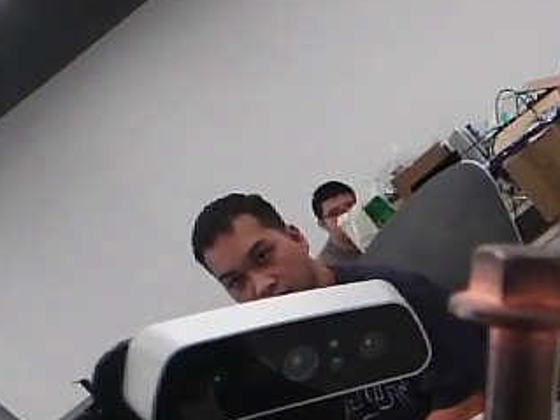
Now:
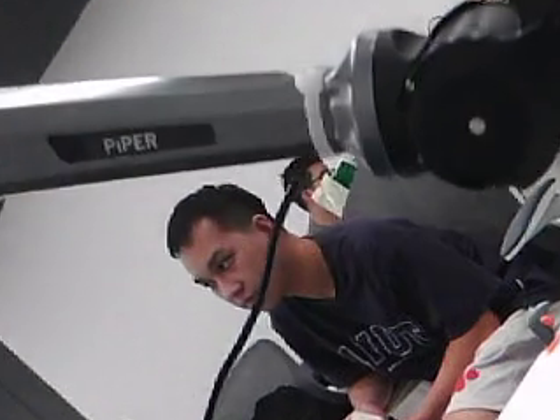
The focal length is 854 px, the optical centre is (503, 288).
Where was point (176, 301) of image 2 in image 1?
[173, 283]
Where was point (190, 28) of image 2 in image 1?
[269, 32]
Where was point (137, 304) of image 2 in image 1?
[134, 276]
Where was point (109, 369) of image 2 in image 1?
[86, 331]
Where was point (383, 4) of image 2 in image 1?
[458, 62]
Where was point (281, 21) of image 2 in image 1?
[357, 50]
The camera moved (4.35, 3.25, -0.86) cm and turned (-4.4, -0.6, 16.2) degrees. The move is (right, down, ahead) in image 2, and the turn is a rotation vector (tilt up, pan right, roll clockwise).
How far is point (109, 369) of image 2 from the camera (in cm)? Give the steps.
Match in image 1: (86, 331)
Lens distortion: small
With the camera's turn undone = (86, 331) rotated by (4.4, 0.6, -16.2) degrees = (118, 378)
Parallax in x = 118 - 109 = 9 px, too small to triangulate
Estimated depth: about 359.0 cm
